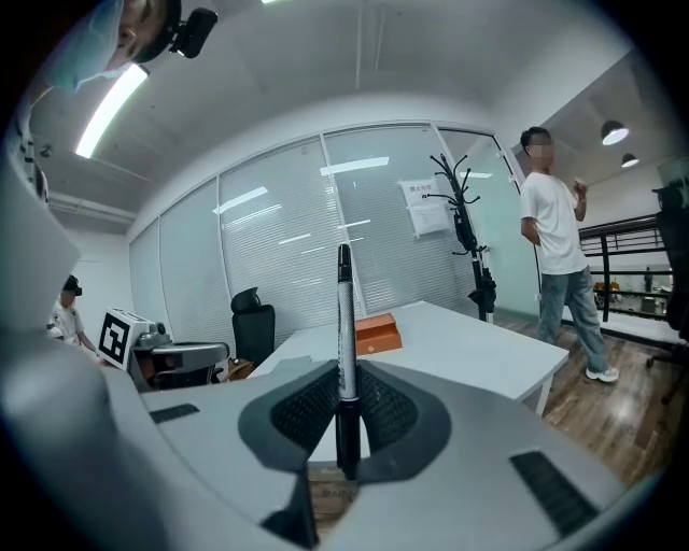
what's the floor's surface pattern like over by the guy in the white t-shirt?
It has a brown wood-plank pattern.

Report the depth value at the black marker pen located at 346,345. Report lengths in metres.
0.10 m

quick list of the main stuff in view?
A marker held in the gripper, a white table, an orange box, a black office chair, a coat rack, glass partitions with a paper notice, a black-and-white fiducial marker and a few people.

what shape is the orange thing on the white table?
It's a rectangular box shape.

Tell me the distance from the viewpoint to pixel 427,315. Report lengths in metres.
0.84 m

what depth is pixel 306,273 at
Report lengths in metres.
1.23 m

